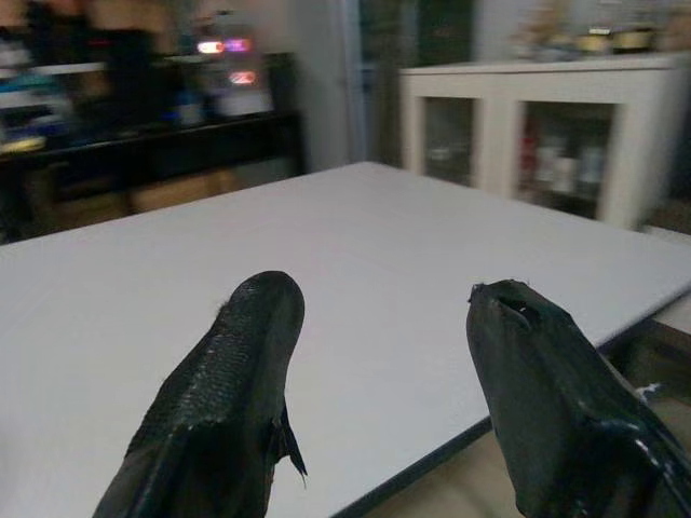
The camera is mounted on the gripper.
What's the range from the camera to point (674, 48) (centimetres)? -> 96.0
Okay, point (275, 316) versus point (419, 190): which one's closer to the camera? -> point (275, 316)
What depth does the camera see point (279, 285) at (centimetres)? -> 9.0
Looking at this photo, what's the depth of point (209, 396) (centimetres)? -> 6.1
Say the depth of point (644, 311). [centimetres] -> 41.3
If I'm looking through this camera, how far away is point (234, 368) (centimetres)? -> 6.5
